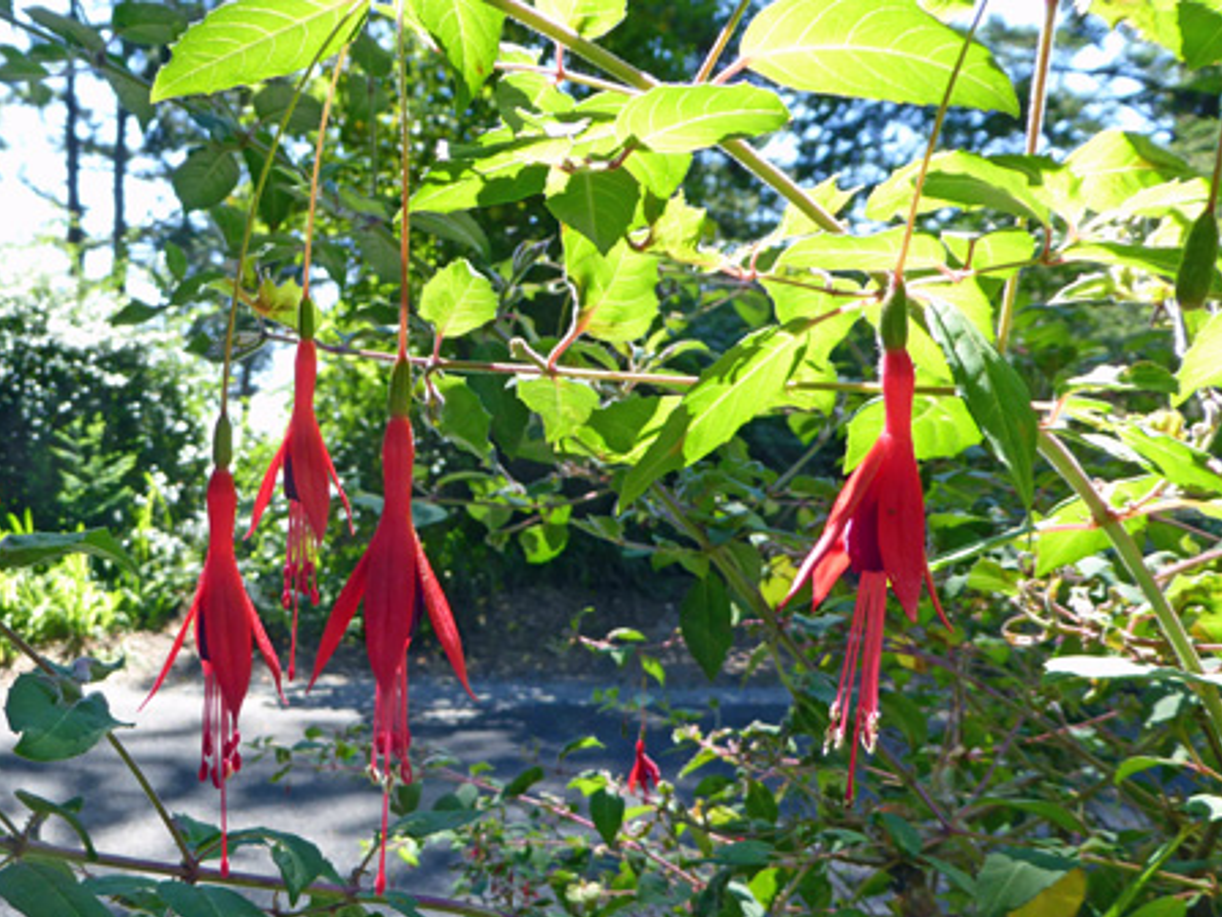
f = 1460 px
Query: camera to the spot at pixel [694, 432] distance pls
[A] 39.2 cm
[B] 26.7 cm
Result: B
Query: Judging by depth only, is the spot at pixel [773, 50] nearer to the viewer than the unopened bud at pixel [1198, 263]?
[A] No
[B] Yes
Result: A
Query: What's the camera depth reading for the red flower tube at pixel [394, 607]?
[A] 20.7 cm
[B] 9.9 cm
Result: A
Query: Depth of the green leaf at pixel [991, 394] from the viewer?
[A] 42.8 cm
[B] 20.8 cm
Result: B
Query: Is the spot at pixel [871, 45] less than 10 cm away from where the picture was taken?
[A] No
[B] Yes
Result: A
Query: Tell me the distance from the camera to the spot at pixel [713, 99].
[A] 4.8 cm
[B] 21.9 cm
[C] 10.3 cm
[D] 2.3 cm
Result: B
